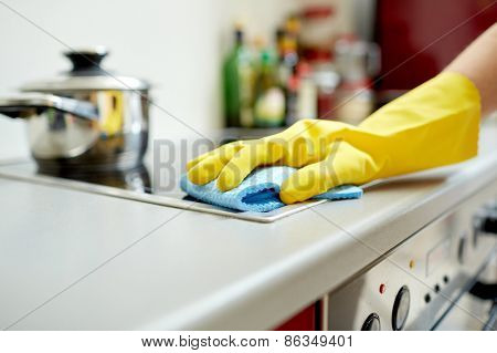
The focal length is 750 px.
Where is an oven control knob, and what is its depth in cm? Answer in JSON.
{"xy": [401, 309], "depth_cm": 76.6}
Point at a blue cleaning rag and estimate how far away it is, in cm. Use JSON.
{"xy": [260, 190], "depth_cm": 74.3}
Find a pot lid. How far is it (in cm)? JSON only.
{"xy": [86, 75], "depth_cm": 97.2}
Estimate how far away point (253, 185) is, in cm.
73.7
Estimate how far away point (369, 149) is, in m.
0.833
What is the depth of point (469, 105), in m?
0.864
